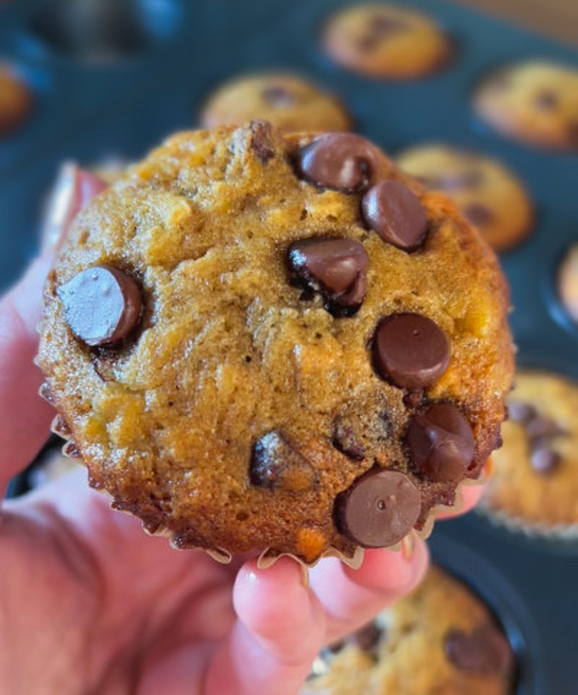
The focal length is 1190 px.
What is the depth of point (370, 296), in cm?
18.7
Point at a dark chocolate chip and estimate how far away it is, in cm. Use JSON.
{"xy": [101, 305], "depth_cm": 18.3}
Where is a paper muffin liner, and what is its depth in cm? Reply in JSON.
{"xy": [268, 552], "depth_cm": 18.6}
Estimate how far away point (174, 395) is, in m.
0.18
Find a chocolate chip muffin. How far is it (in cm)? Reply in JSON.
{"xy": [278, 343], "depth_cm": 18.2}
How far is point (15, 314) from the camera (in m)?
0.22
